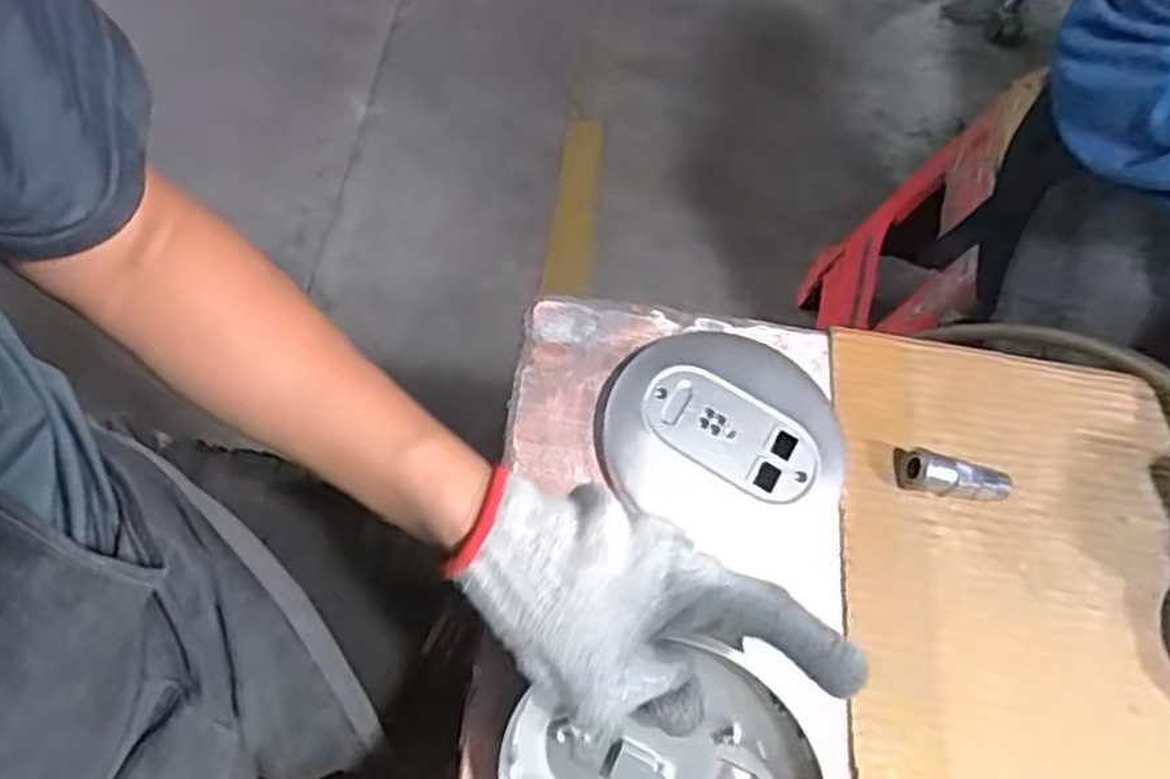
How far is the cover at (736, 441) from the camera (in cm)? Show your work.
Opposite edges: (594, 431), (840, 431)
True size ≈ 14.2 cm
Size in pixels = 840 - 594 = 246 px
Focal length ≈ 820 px
Depth = focal length * true size / size in pixels = 820 * 14.2 / 246 = 47.3 cm
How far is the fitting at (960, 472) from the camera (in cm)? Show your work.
Opposite edges: (893, 463), (1012, 485)
True size ≈ 7.0 cm
Size in pixels = sqrt((1012 - 893)^2 + (485 - 463)^2) = 121 px
Depth = focal length * true size / size in pixels = 820 * 7.0 / 121 = 47.4 cm
